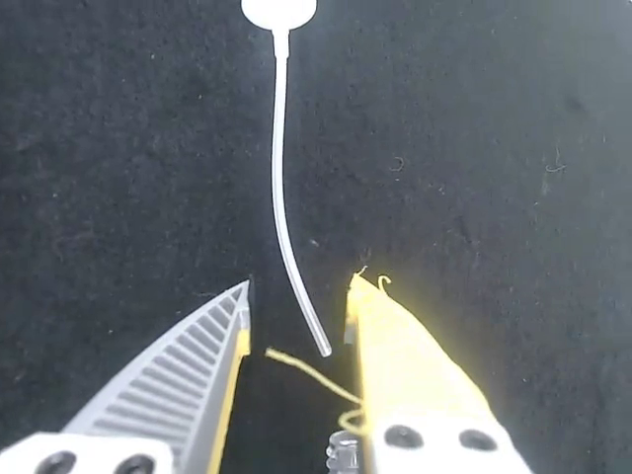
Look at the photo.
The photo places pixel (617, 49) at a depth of 30 cm.
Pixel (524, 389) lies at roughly 21 cm from the camera.
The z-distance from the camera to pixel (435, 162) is 21 cm.
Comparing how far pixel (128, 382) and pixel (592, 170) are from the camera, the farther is pixel (592, 170).
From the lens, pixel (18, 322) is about 12 cm away.
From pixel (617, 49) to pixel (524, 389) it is 24 cm.
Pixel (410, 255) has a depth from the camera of 19 cm.
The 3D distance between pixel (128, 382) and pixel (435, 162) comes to 16 cm.
